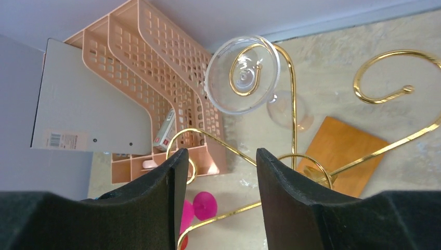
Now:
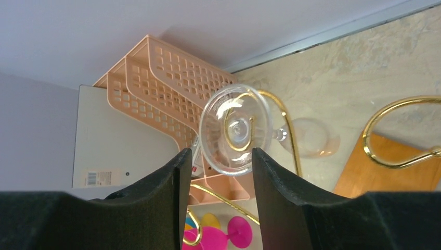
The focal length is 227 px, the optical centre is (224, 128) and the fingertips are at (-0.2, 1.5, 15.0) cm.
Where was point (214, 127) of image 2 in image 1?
[220, 72]
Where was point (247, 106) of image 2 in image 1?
[257, 56]
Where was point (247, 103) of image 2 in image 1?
[258, 54]
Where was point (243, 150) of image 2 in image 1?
[246, 94]
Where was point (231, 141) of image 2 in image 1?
[235, 87]
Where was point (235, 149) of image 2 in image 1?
[238, 94]
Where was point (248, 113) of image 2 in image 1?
[257, 62]
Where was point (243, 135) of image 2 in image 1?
[248, 82]
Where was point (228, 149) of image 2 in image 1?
[230, 95]
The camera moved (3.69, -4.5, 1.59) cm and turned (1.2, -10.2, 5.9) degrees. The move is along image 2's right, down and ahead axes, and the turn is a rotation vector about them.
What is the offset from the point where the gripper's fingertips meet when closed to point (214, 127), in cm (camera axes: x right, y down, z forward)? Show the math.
Match in image 1: (220, 72)
Lens distortion: small
With the camera's turn undone = (220, 72) rotated by (-1.2, 10.2, -5.9) degrees = (255, 75)
Parallax in y = 75 - 127 = -52 px
Pixels from centre = 75 - 128 = -53 px
Depth = (focal length * move down - pixels from centre * move ahead) / parallax = (227 * (-4.5) - (-53) * 1.59) / (-52) = (-1021.5 - (-84.27)) / (-52) = -937.23 / (-52) = 18.0 cm
Right of the camera = (x - centre x) * depth / focal length = (214 - 224) * 18.0 / 227 = -0.8 cm
Down from the camera = (y - centre y) * depth / focal length = (127 - 128) * 18.0 / 227 = -0.1 cm
Offset = (right, down, depth) - fingertips = (-0.8, -0.1, 18.0) - (-0.2, 1.5, 15.0) = (-0.6, -1.6, 3.0) cm
If I closed now, would that point be between the fingertips? no
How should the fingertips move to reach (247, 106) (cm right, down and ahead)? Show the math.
Match in image 1: (257, 56)
Lens distortion: small
With the camera's turn undone = (257, 56) rotated by (-1.2, 10.2, -5.9) degrees = (292, 53)
Parallax in y = 53 - 106 = -53 px
Pixels from centre = 53 - 128 = -75 px
Depth = (focal length * move down - pixels from centre * move ahead) / parallax = (227 * (-4.5) - (-75) * 1.59) / (-53) = (-1021.5 - (-119.25)) / (-53) = -902.25 / (-53) = 17.0 cm
Right of the camera = (x - centre x) * depth / focal length = (247 - 224) * 17.0 / 227 = 1.7 cm
Down from the camera = (y - centre y) * depth / focal length = (106 - 128) * 17.0 / 227 = -1.6 cm
Offset = (right, down, depth) - fingertips = (1.7, -1.6, 17.0) - (-0.2, 1.5, 15.0) = (1.9, -3.1, 2.0) cm
If I closed now, would that point be between the fingertips? no
